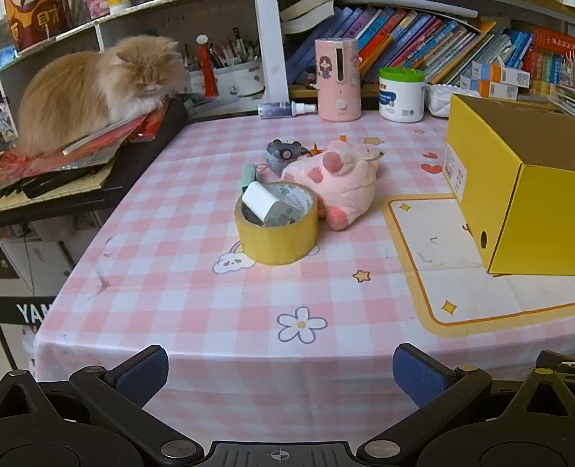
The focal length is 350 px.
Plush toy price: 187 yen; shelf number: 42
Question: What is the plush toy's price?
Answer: 187 yen

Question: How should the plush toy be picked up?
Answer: Grip it gently around its body, since it is soft and will squash.

Question: Could you check which is nearer to the camera, the orange cat at x=93, y=91 or the table at x=197, y=306? Answer in a sentence.
Answer: Of the orange cat at x=93, y=91 and the table at x=197, y=306, the shallower in depth is the table.

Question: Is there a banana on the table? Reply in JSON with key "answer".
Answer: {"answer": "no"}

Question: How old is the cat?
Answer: Can't tell from the photo.

Question: The yellow tape roll at x=275, y=235 is further than the spot at pixel x=290, y=411 by how much? Answer in a sentence.
Answer: With the spot at pixel x=290, y=411 set to zero depth, the yellow tape roll at x=275, y=235 sits at 43 mm.

